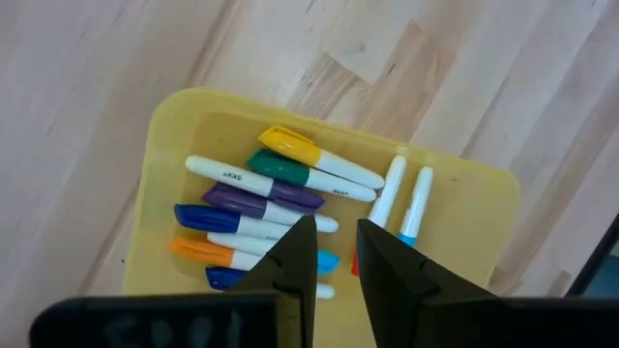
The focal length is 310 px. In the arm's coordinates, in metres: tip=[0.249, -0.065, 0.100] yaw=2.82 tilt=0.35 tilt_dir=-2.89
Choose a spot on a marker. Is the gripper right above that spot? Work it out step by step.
Marker: pixel (286, 141)
Where the gripper would land: (288, 187)
Offset right in the image ≈ -0.002 m
Offset up in the image ≈ 0.027 m
Image right, in the arm's axes = (cos(yaw), sin(yaw)) = (cos(2.82), sin(2.82)) = (-0.949, 0.316)
Image up, in the arm's axes = (-sin(yaw), cos(yaw)) = (-0.316, -0.949)
Move = offset right × image right + offset up × image up = -0.002 × (-0.949, 0.316) + 0.027 × (-0.316, -0.949) = (-0.007, -0.026) m
Goal = tip + move = (0.249, -0.065) + (-0.007, -0.026) = (0.242, -0.091) m
Length of the move = √((-0.007)² + (-0.026)²) = 0.027 m
Lined up (within 0.02 m)? 0.027 ≥ 0.02, so no
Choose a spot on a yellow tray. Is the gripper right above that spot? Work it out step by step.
Yellow tray: pixel (207, 124)
Where the gripper would land: (288, 187)
Offset right in the image ≈ -0.045 m
Offset up in the image ≈ 0.037 m
Image right, in the arm's axes = (cos(yaw), sin(yaw)) = (cos(2.82), sin(2.82)) = (-0.949, 0.316)
Image up, in the arm's axes = (-sin(yaw), cos(yaw)) = (-0.316, -0.949)
Move = offset right × image right + offset up × image up = -0.045 × (-0.949, 0.316) + 0.037 × (-0.316, -0.949) = (0.031, -0.049) m
Goal = tip + move = (0.249, -0.065) + (0.031, -0.049) = (0.280, -0.114) m
Length of the move = √(0.031² + (-0.049)²) = 0.058 m
Lined up (within 0.02 m)? 0.058 ≥ 0.02, so no
